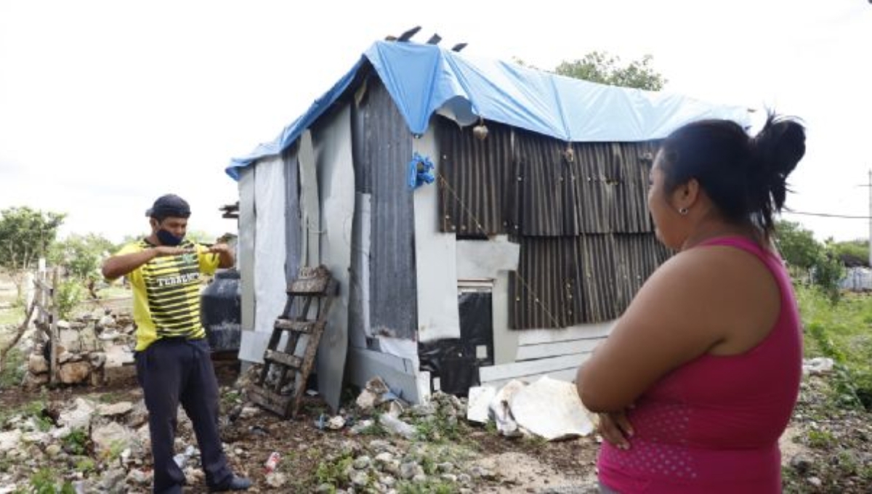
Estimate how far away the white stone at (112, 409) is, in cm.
586.7
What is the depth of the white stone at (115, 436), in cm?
494.1
